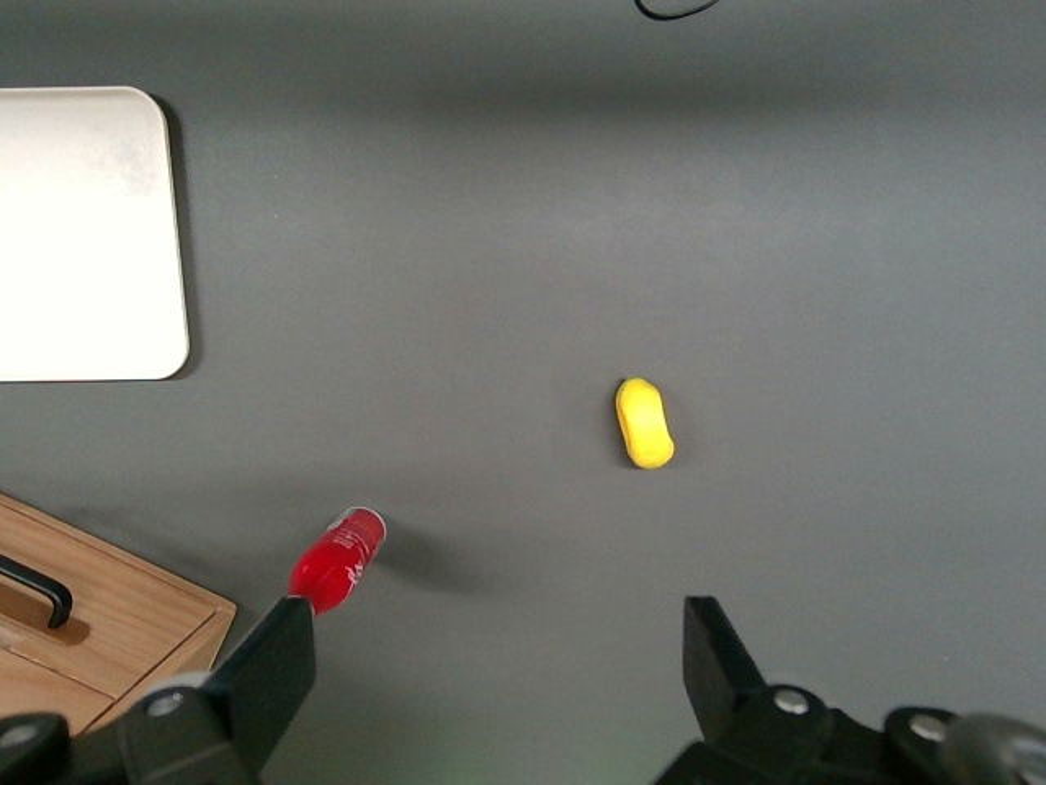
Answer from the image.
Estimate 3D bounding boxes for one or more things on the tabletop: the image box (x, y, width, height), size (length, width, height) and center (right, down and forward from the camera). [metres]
- yellow toy: [616, 378, 59, 91], [0.082, 0.041, 0.055], [0.110, 0.027, 0.592] m

